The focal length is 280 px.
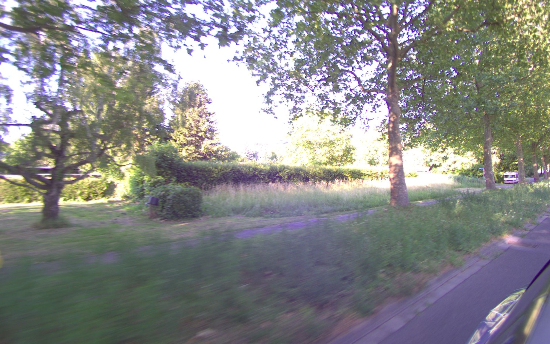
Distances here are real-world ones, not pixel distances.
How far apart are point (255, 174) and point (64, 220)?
45.7 feet

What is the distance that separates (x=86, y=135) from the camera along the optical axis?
1032cm

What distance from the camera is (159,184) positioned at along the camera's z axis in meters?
19.5

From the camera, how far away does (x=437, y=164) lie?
226 ft

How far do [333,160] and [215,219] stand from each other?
77.8 ft

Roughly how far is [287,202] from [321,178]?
40.1ft

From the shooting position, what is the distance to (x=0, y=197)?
1785 centimetres

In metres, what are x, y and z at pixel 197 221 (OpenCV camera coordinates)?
(-3.53, 2.41, 13.63)

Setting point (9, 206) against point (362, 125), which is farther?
point (9, 206)

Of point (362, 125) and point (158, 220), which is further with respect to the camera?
point (362, 125)

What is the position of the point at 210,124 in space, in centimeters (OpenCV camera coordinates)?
(-855, -595, 4000)

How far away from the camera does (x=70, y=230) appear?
37.4ft

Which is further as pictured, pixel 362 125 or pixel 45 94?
pixel 362 125

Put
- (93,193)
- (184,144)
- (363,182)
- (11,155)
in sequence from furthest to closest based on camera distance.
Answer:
(184,144), (363,182), (93,193), (11,155)

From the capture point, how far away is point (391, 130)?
11.2m

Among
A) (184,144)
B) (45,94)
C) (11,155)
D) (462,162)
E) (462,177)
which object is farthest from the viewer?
(462,162)

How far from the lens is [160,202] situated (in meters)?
16.2

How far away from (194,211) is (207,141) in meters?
23.2

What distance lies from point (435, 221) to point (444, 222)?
19cm

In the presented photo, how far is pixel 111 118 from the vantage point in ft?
32.1

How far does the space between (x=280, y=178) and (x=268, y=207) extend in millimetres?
9118

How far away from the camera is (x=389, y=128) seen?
11274 mm

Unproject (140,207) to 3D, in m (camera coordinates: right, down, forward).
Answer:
(-8.31, 2.33, 18.01)
